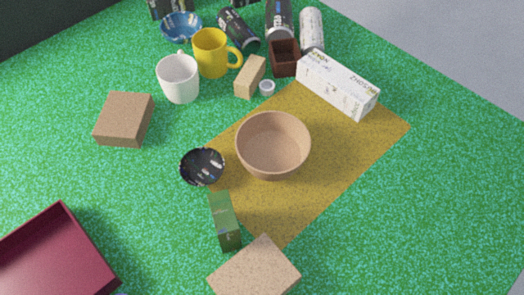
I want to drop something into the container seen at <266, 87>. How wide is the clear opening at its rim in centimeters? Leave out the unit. 2.5
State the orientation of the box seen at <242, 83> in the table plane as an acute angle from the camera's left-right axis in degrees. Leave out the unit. 68
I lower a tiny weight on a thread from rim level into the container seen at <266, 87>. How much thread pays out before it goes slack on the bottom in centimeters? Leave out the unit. 1.5
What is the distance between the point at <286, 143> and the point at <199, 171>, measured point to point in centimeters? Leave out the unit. 17.6
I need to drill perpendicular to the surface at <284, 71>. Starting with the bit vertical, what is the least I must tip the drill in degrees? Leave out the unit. 90
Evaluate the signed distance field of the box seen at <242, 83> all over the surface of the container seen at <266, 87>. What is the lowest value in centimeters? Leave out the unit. 0.8
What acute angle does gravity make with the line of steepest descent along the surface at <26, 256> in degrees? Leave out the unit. 90
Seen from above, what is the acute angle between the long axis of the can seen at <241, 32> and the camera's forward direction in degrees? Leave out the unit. 30
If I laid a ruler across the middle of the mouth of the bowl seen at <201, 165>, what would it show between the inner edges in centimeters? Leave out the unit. 8.1
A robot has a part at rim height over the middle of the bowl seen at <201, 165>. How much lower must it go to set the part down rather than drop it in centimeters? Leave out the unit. 2.3
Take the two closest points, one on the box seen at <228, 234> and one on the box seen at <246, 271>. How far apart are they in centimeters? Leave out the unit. 1.2
